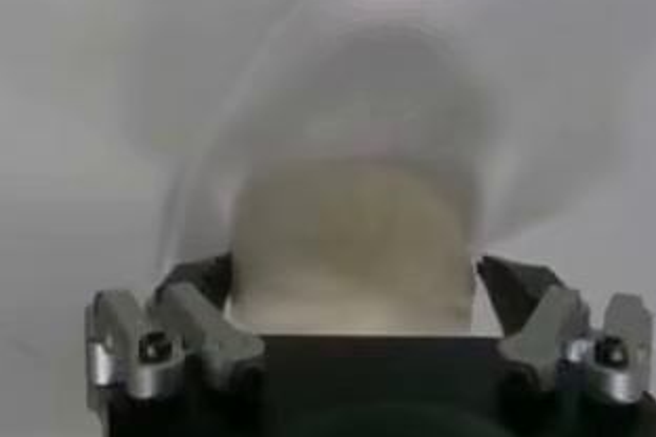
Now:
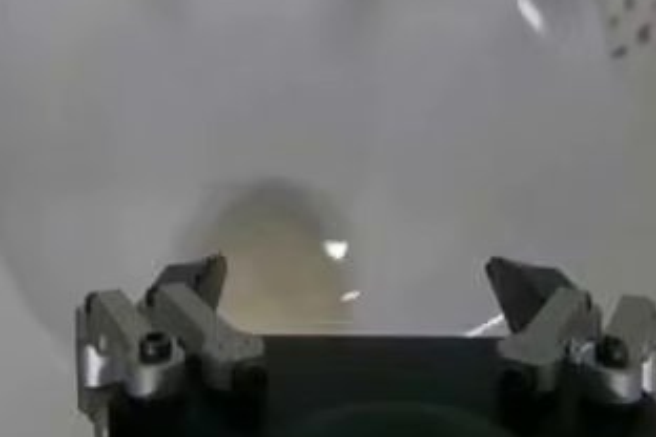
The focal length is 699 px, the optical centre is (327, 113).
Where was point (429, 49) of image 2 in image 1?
out of view
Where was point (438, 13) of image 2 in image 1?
out of view
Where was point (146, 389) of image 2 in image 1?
on the gripper
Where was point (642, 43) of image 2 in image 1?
out of view
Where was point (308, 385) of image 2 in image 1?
on the gripper
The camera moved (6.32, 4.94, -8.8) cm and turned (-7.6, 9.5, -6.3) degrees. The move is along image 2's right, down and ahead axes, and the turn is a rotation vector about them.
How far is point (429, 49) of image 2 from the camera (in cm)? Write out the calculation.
Same point in image 1: out of view, so can't triangulate
Depth by eye ≈ 36.2 cm
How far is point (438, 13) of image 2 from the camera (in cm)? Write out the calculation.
Same point in image 1: out of view, so can't triangulate
Depth by eye ≈ 36.2 cm
